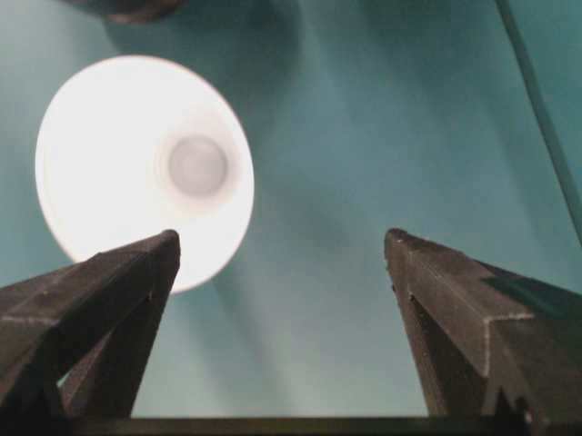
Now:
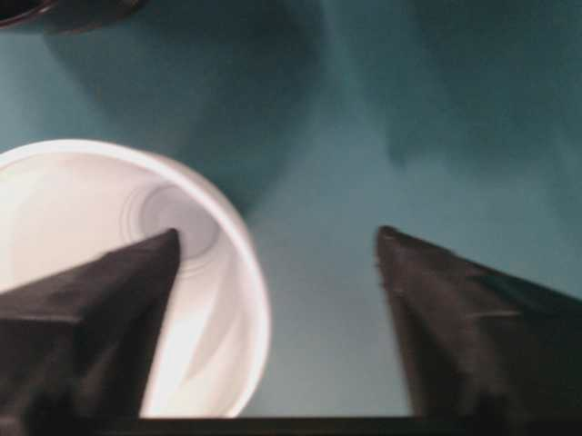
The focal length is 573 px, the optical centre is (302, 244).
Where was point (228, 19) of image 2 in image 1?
[233, 18]
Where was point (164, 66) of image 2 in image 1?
[188, 53]
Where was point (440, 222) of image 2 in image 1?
[392, 163]
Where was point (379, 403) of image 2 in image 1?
[354, 315]
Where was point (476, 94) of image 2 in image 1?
[411, 65]
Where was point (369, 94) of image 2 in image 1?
[334, 68]
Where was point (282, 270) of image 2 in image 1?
[274, 204]
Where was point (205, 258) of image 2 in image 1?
[216, 194]
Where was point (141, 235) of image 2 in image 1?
[169, 178]
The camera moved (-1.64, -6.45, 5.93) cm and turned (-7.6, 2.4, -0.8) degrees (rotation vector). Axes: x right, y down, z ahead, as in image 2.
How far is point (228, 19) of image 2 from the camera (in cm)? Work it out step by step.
Same point in image 1: (233, 18)
Lens distortion: small
Corrected for the turn = (233, 18) rotated by (7.6, -2.4, 0.8) degrees = (207, -78)
Disparity in y = -78 - 19 = -97 px
Pixels from centre = -78 - 244 = -322 px
Depth = (focal length * move down - pixels from centre * move ahead) / disparity = (573 * (-6.45) - (-322) * 5.93) / (-97) = (-3695.85 - (-1909.46)) / (-97) = -1786.39 / (-97) = 18.4 cm
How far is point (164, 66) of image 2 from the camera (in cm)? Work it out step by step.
Same point in image 1: (188, 53)
Lens distortion: small
Corrected for the turn = (188, 53) rotated by (7.6, -2.4, 0.8) degrees = (159, -40)
Disparity in y = -40 - 66 = -106 px
Pixels from centre = -40 - 244 = -284 px
Depth = (focal length * move down - pixels from centre * move ahead) / disparity = (573 * (-6.45) - (-284) * 5.93) / (-106) = (-3695.85 - (-1684.12)) / (-106) = -2011.73 / (-106) = 19.0 cm
